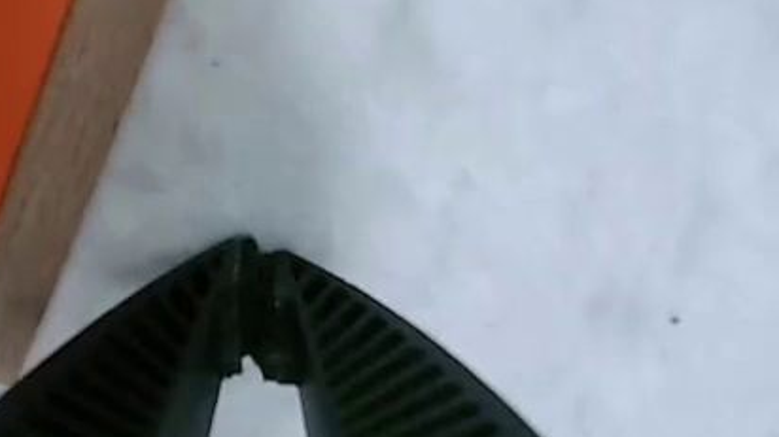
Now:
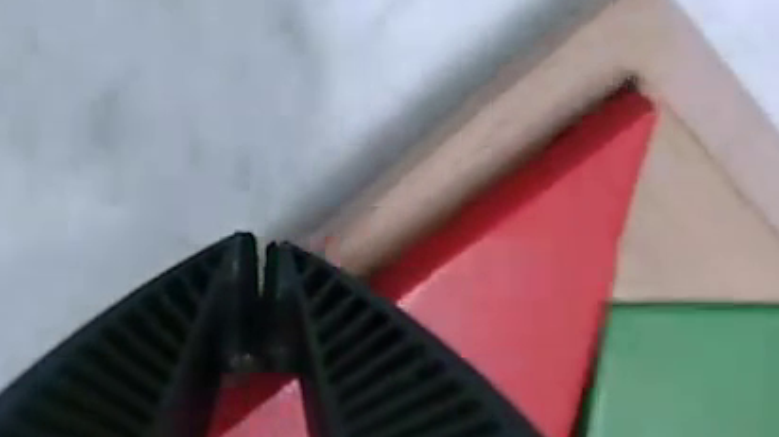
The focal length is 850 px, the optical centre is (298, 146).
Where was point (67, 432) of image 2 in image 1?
on the gripper
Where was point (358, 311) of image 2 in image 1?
on the gripper
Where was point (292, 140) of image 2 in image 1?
out of view
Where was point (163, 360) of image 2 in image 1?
on the gripper
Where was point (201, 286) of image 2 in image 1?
on the gripper
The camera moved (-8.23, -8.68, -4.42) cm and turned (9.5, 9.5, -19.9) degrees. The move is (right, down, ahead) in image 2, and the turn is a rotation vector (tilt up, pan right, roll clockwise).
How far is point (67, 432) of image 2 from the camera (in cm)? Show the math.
Match in image 1: it moves with the camera, so can't triangulate
Depth ≈ 8.8 cm
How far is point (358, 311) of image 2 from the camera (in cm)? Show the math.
Match in image 1: it moves with the camera, so can't triangulate
Depth ≈ 10.7 cm
